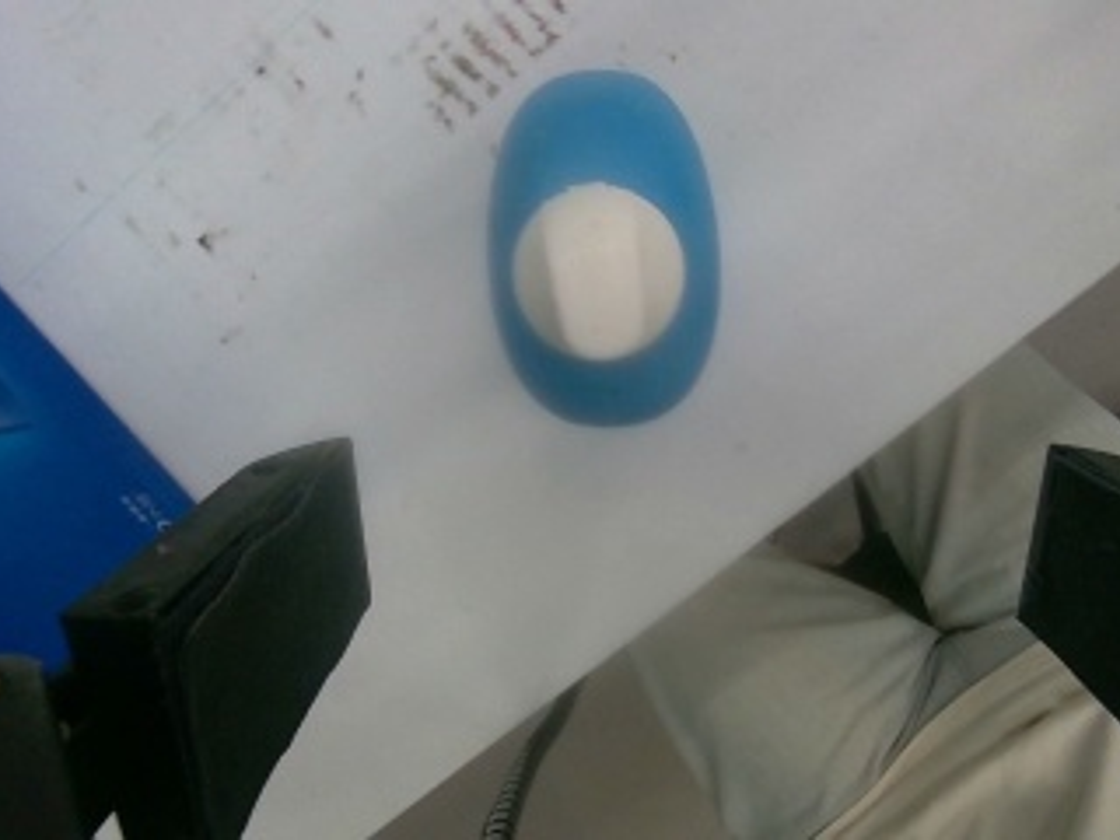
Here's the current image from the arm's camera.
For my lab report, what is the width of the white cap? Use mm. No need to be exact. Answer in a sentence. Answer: A gripper closing on the white cap needs an opening of about 31 millimetres.
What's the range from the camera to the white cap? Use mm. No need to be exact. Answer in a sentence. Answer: The white cap lies at roughly 135 millimetres from the camera.
